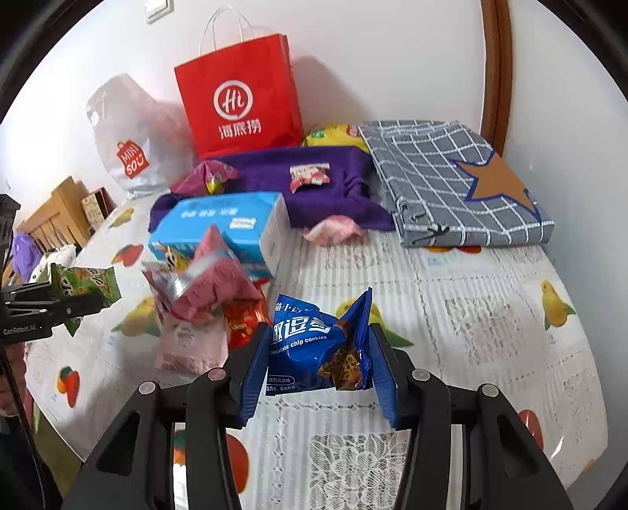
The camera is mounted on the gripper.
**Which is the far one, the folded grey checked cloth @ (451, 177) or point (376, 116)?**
Point (376, 116), I'd say.

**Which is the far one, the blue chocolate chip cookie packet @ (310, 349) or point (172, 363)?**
Point (172, 363), I'd say.

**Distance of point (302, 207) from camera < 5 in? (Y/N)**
N

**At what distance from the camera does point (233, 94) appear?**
35.2 cm or so.

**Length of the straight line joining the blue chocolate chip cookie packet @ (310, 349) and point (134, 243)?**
Around 40.5 cm, point to point.

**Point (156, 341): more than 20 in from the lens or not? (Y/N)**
N

